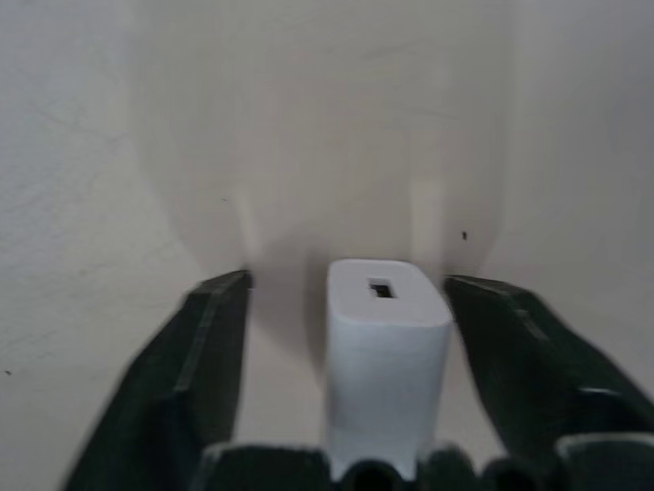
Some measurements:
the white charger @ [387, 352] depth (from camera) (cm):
7.8
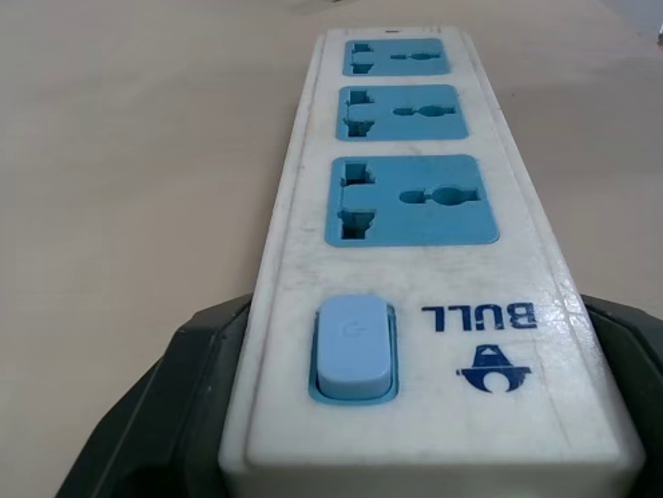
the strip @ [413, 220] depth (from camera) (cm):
10.5
